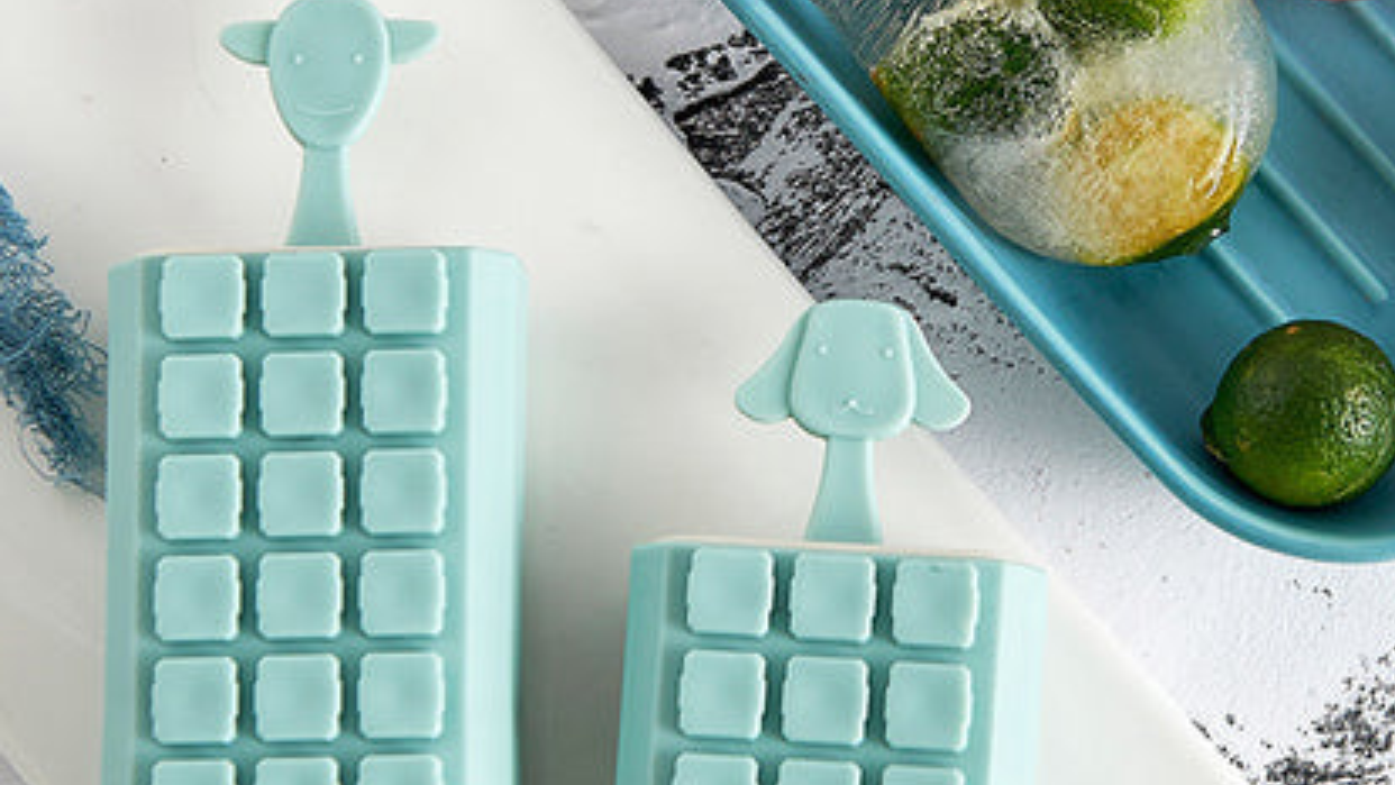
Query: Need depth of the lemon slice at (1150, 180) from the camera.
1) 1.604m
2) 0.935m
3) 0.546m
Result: 3) 0.546m
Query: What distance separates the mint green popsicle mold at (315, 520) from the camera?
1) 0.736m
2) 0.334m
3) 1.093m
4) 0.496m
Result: 4) 0.496m
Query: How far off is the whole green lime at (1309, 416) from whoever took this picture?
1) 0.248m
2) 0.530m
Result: 2) 0.530m
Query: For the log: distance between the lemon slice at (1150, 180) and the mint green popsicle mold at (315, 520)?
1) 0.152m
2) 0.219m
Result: 1) 0.152m
